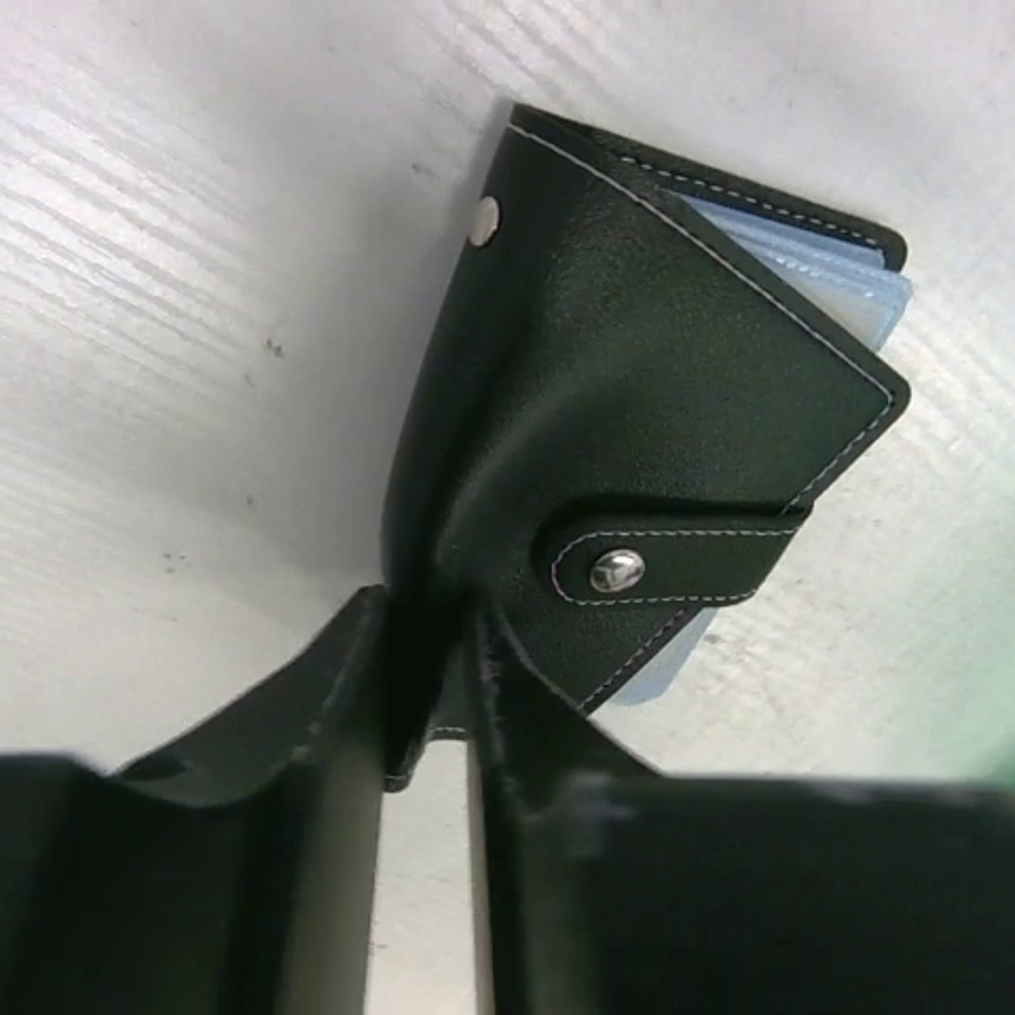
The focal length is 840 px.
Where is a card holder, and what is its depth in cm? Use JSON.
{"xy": [639, 396], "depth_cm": 12.4}
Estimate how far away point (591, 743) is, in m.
0.082
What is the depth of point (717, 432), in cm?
13.0
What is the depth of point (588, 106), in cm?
12.2
